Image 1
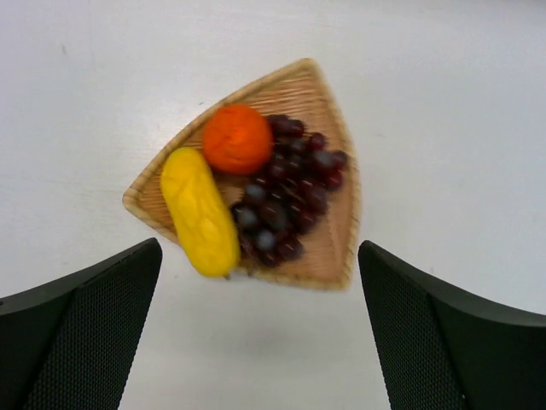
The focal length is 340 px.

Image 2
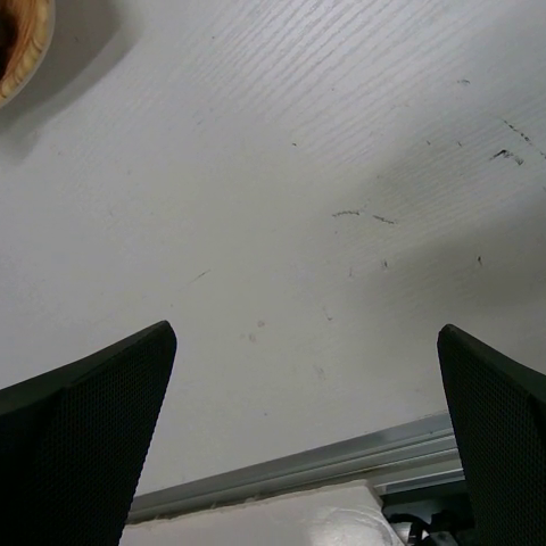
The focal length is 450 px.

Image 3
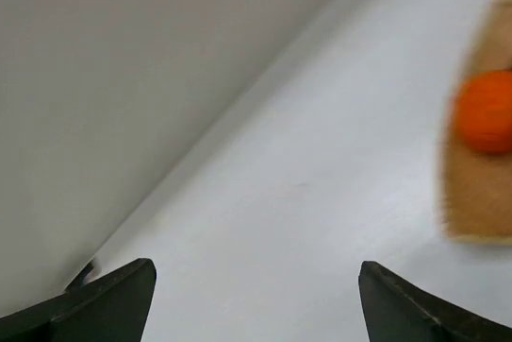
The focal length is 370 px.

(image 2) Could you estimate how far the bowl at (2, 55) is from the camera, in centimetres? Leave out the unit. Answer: 25.3
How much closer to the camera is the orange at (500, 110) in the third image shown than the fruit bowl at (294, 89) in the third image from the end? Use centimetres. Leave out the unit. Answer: 5.8
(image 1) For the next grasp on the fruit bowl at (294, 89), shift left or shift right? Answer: right
